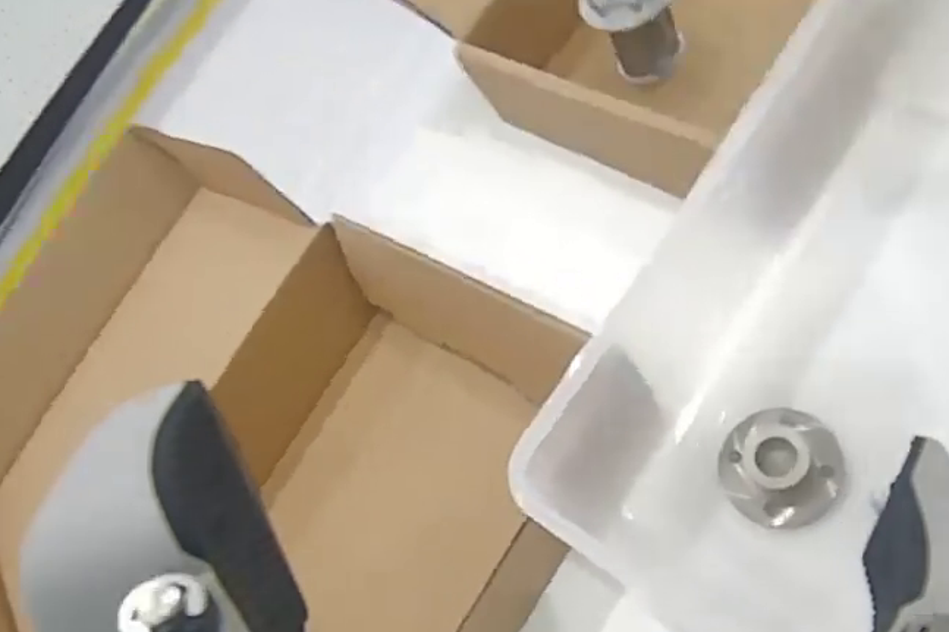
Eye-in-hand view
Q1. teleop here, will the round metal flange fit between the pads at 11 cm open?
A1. yes

